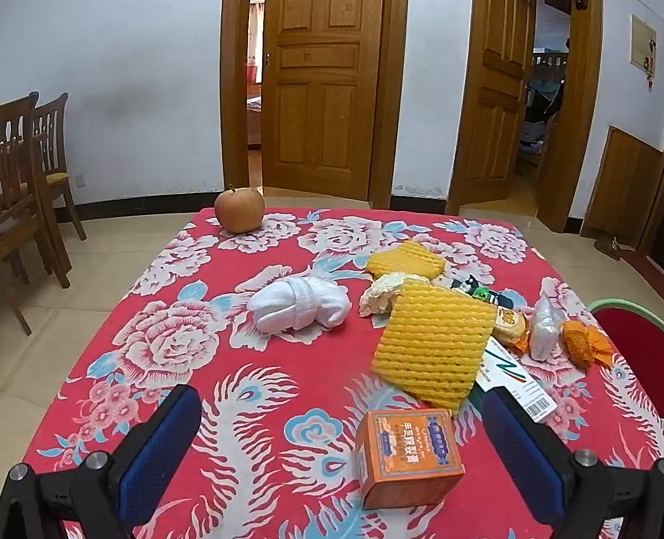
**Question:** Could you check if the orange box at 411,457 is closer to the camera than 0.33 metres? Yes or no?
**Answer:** yes

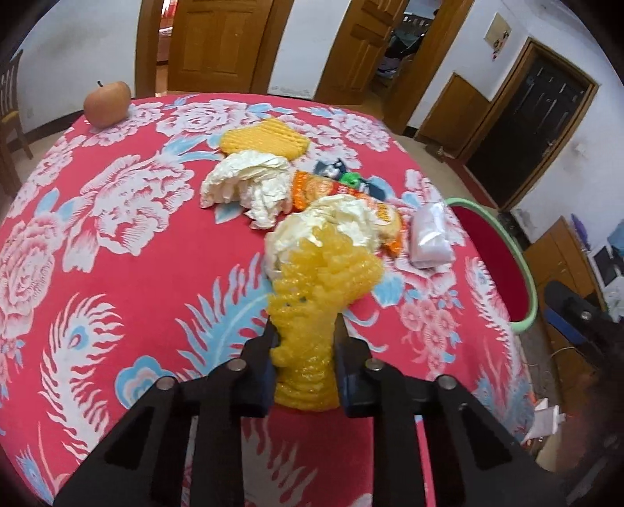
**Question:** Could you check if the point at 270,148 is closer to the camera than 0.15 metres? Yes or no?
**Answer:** no

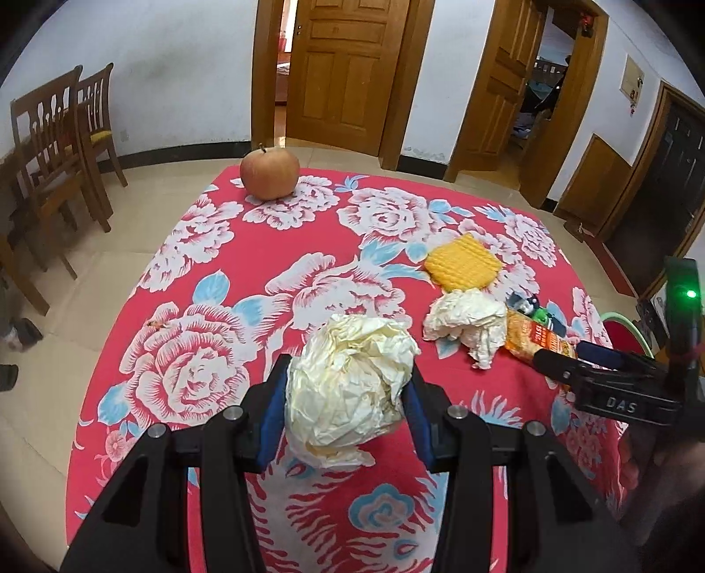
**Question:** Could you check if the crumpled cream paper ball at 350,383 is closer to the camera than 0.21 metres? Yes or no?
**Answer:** yes

